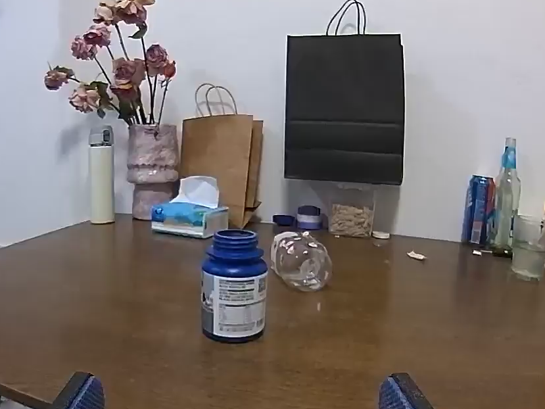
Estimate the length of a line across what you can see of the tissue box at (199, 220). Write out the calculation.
True span ≈ 16.0 cm
Edge pixels: (152, 214), (227, 224)
Span in the image = √((227 - 152)² + (224 - 214)²) = 76 px
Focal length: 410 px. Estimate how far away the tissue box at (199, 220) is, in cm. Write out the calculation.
Distance = focal length × true span / span in the image = 410 × 16.0 / 76 = 86.3 cm
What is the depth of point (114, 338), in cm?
37.8
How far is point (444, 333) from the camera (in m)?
0.40
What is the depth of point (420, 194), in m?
0.89
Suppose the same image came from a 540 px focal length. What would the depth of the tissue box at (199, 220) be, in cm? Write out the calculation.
Distance = focal length × true span / span in the image = 540 × 16.0 / 76 = 113.7 cm
